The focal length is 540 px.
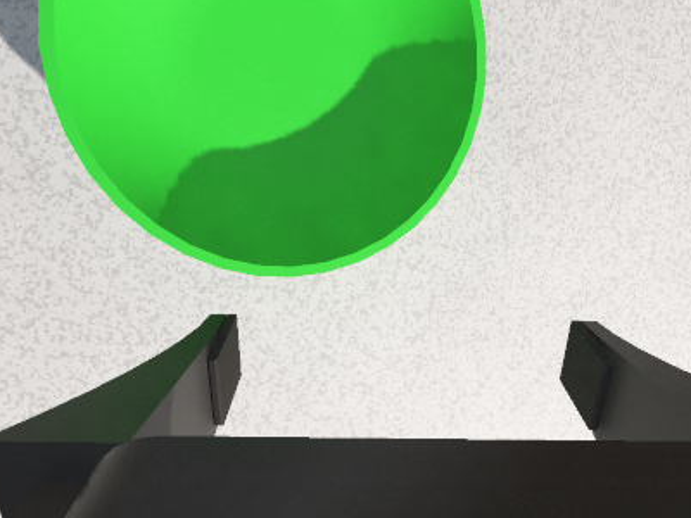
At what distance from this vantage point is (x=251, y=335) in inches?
7.05

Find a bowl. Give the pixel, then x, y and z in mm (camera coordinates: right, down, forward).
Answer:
[266, 87], at (-23, -50, 160)

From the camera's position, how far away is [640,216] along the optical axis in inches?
8.30

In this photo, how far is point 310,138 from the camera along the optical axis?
166 millimetres

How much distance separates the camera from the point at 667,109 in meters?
0.203

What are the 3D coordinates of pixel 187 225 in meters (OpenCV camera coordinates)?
(-0.042, -0.009, 0.146)

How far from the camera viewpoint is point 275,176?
166mm

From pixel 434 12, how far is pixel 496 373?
0.435ft

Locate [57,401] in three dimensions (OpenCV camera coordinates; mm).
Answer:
(-87, 44, 167)

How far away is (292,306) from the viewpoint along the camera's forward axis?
0.592 ft

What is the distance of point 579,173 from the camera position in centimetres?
19.9

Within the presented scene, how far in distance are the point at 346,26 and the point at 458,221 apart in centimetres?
7.4

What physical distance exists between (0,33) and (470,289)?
16.1cm

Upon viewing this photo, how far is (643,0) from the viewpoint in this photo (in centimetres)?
19.1
